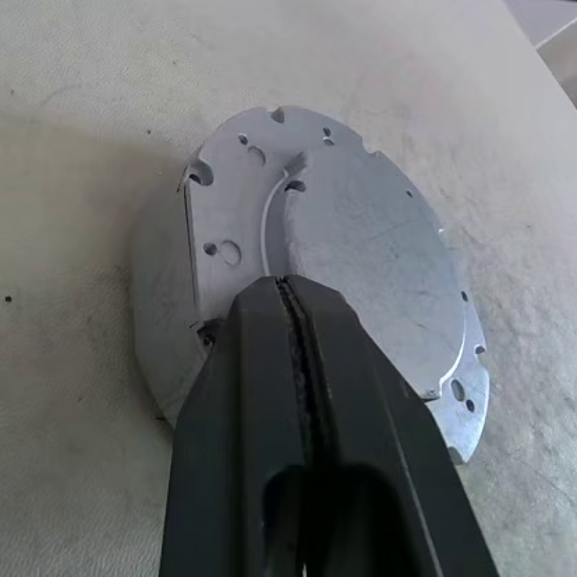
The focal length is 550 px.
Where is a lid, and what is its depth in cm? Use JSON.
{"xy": [357, 234], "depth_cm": 12.6}
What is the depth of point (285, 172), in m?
0.13
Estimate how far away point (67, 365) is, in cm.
11.2
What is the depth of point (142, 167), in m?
0.15
